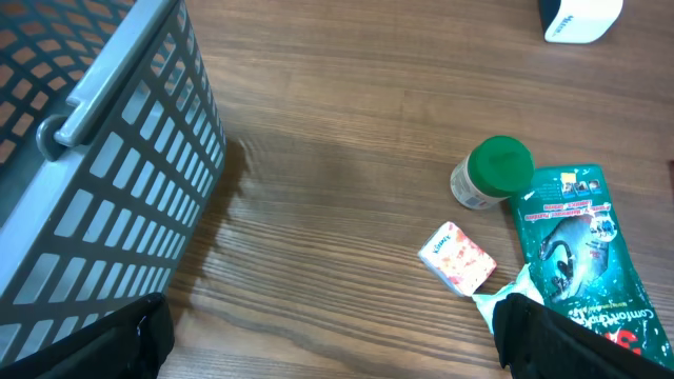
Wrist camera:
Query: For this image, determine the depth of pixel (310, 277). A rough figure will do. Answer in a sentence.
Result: Measured from the camera, pixel (310, 277) is 41 cm away.
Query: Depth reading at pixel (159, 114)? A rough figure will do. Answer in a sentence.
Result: The camera sees pixel (159, 114) at a depth of 24 cm.
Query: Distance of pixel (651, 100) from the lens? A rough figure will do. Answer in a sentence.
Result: From where the picture was taken, pixel (651, 100) is about 50 cm away.
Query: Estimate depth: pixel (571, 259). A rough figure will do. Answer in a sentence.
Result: Pixel (571, 259) sits 41 cm from the camera.
